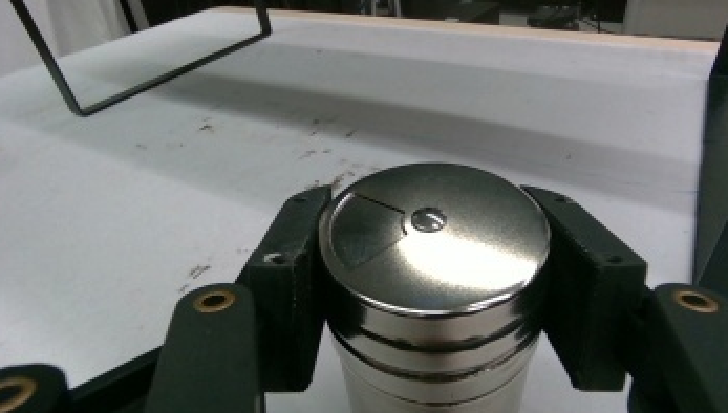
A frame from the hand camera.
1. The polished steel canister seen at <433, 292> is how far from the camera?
about 6.1 centimeters
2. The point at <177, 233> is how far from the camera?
about 21.8 centimeters
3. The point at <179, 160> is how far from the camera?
about 27.6 centimeters
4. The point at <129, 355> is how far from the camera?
about 16.6 centimeters
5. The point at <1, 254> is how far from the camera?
about 22.2 centimeters
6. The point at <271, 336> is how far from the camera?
about 7.3 centimeters
